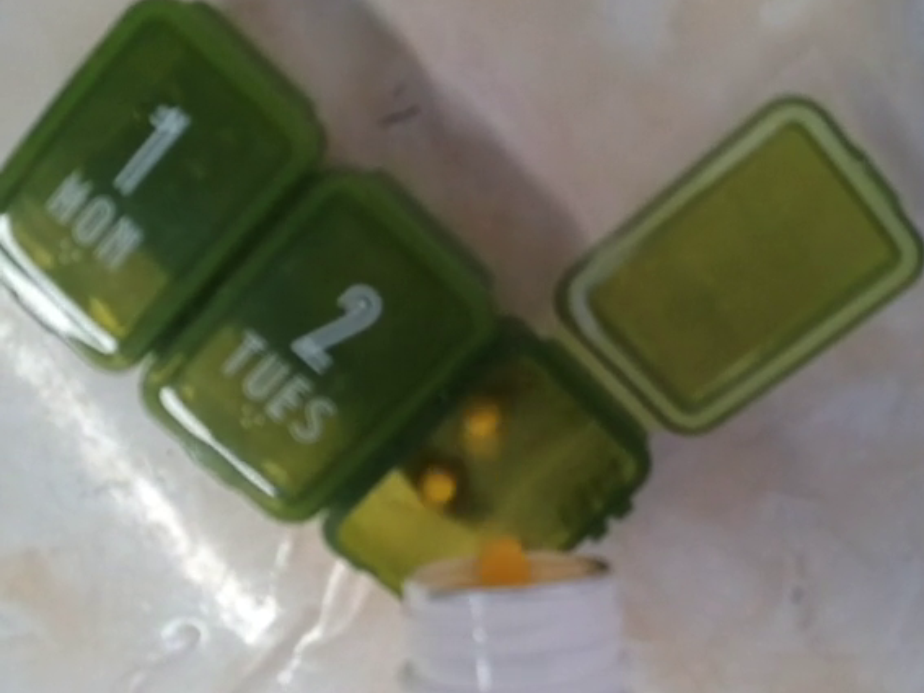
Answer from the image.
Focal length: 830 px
**How wide is the pill box, so I know how far to open the claw?
a: 3 centimetres
b: 6 centimetres
c: 1 centimetre**
a

**Please determine how far apart the pill box at (x=310, y=353) and the orange pill at (x=502, y=564) are.
a: 3 centimetres
b: 2 centimetres**
a

**How far back from the lens is the white bottle?
a: 8 centimetres
b: 4 centimetres
c: 2 centimetres**
a

**Give me the longest visible dimension of the pill box.
a: 4 centimetres
b: 15 centimetres
c: 8 centimetres
d: 2 centimetres**
a

